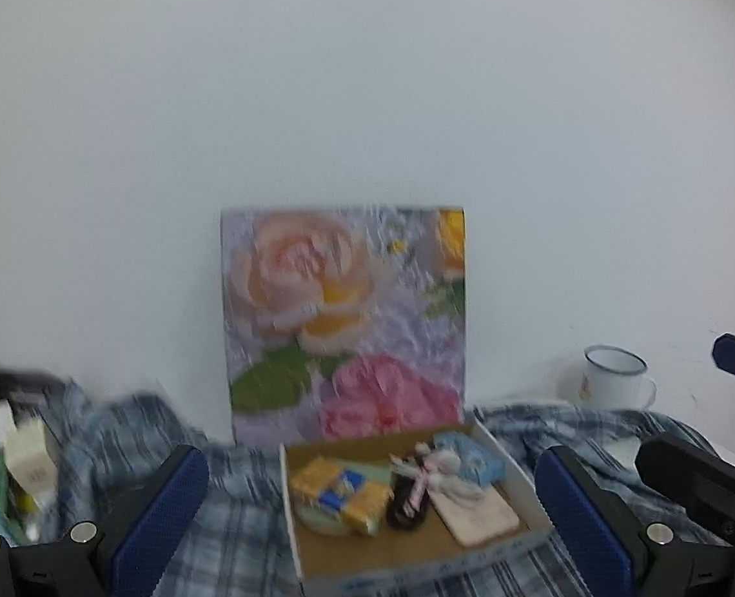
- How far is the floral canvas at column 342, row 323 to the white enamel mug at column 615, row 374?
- 39.2 centimeters
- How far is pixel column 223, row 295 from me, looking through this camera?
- 45.3 centimeters
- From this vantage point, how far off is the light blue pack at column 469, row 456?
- 39.6 centimeters
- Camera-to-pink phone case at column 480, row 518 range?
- 33.9 centimeters
